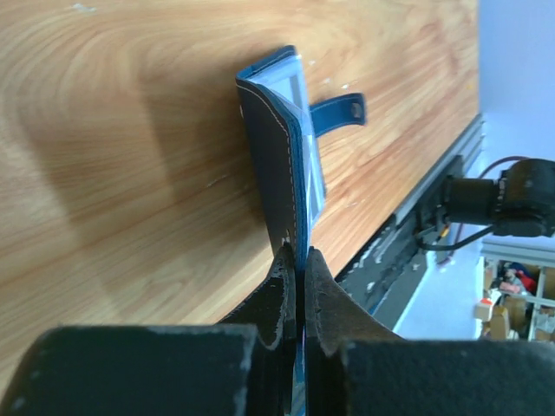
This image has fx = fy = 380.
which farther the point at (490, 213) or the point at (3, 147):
point at (490, 213)
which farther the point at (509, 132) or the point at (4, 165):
point at (509, 132)
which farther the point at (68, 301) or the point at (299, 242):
point at (68, 301)
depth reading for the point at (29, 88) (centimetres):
12.8
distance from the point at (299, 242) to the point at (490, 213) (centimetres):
42.4
